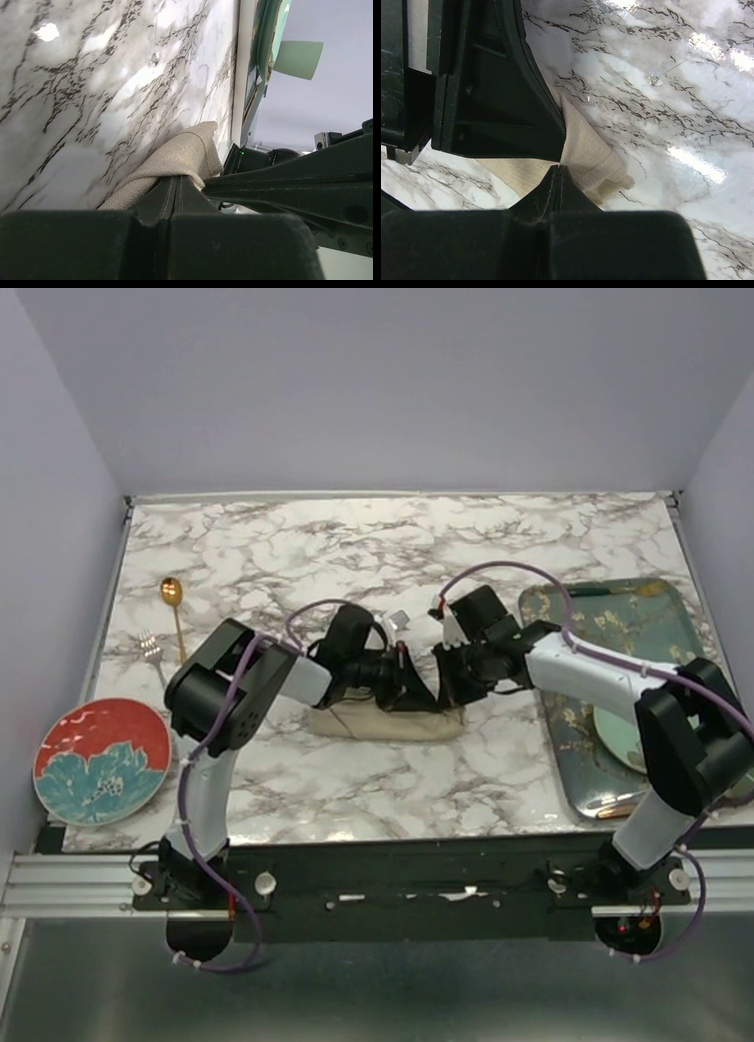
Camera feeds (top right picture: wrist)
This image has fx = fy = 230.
Operator: please estimate depth for the cloth at 586,147
Robot: 14.8cm
Operator: What's the camera's distance to the point at 535,122?
Robot: 13.3cm
Operator: Compute the depth of the point at 454,110 in camera coordinates.
Robot: 10.7cm
Operator: What distance separates the point at 535,122 from the cloth at 586,147?
Robot: 3.8cm
Operator: Say the depth of the point at 586,18.
Robot: 14.0cm
Operator: Report the depth value at the point at 499,14.
Robot: 8.7cm
Operator: I'm checking: the point at 583,92 further than 8cm from the camera?
Robot: yes
